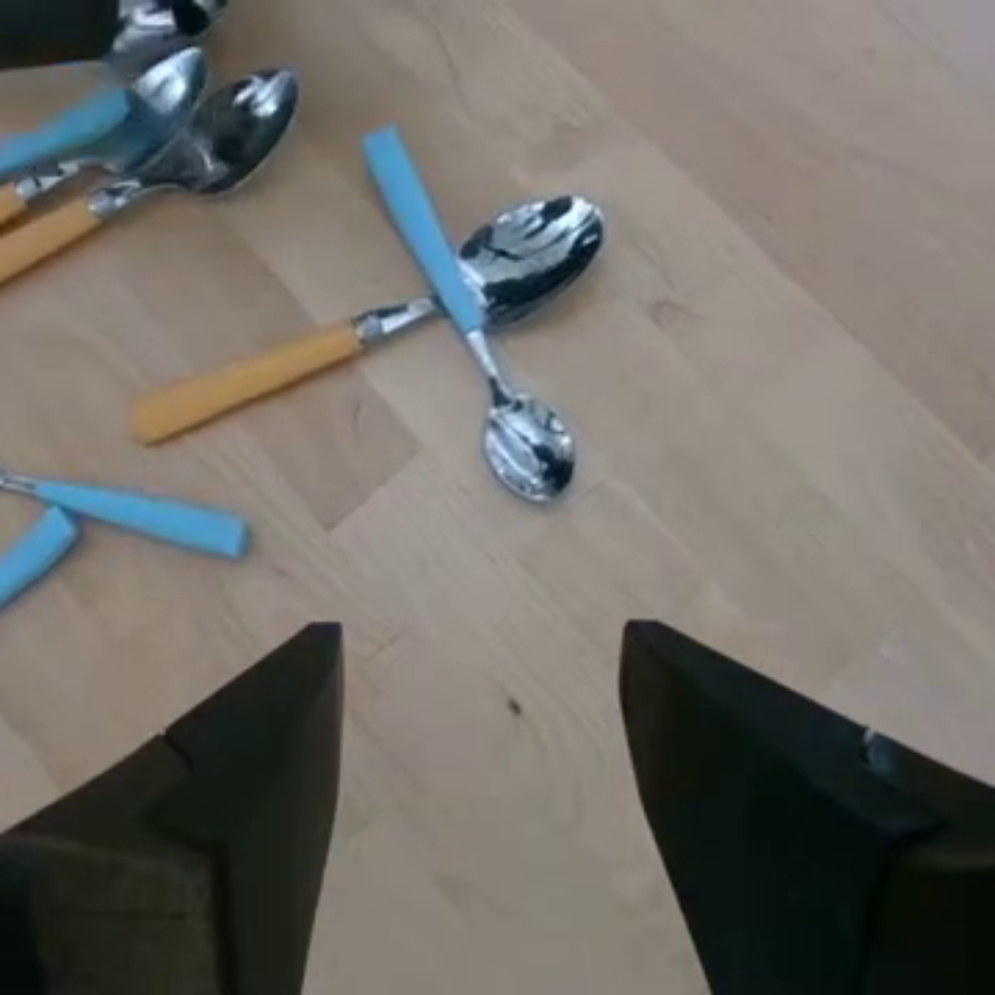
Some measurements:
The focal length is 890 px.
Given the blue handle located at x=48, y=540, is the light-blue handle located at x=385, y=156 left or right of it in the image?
right

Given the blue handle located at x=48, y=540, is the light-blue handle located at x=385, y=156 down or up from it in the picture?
up

